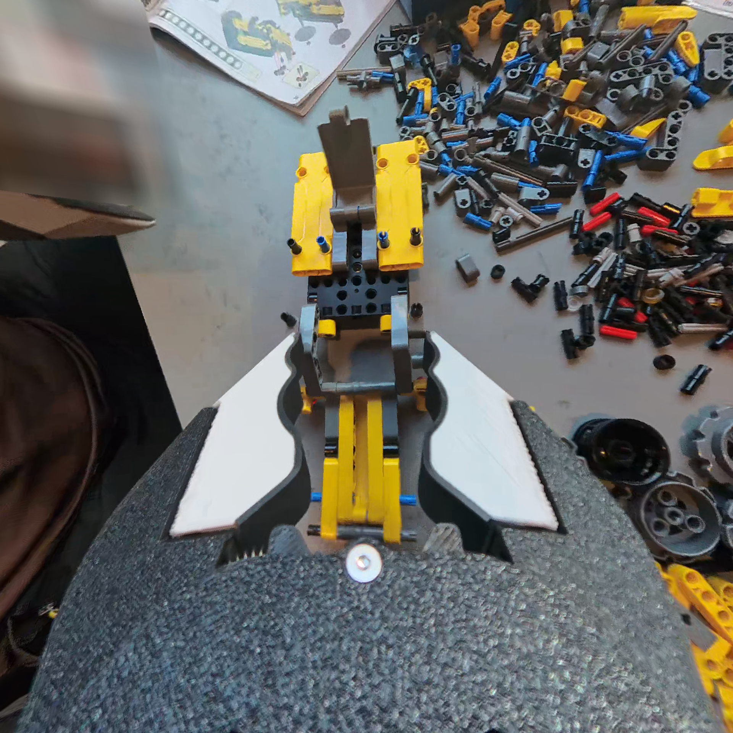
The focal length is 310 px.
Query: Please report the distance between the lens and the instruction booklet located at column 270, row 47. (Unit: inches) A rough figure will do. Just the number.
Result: 9
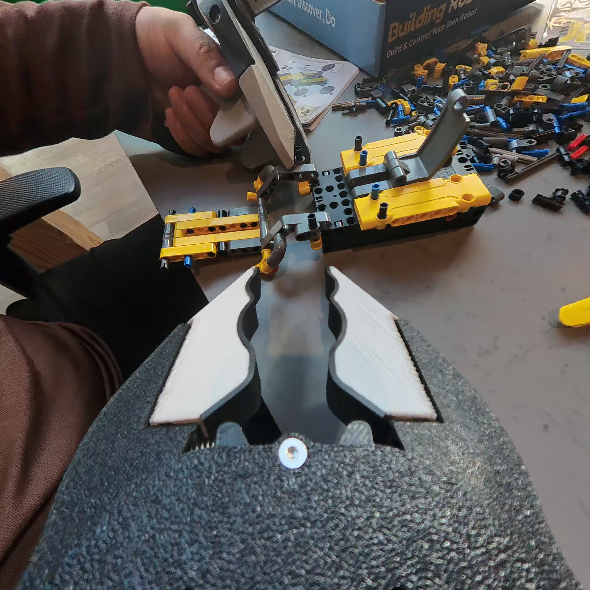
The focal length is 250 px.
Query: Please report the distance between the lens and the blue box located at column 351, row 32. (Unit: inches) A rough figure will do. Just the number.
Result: 10
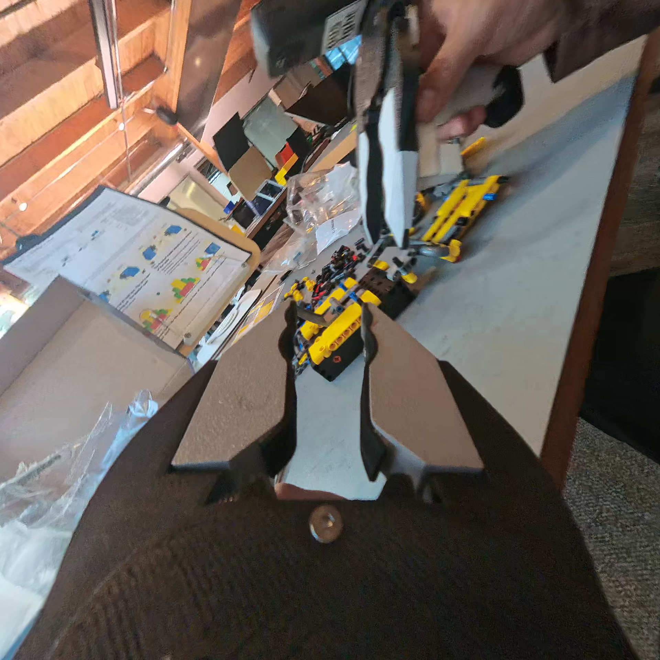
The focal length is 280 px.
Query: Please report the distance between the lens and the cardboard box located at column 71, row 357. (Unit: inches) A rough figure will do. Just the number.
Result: 19
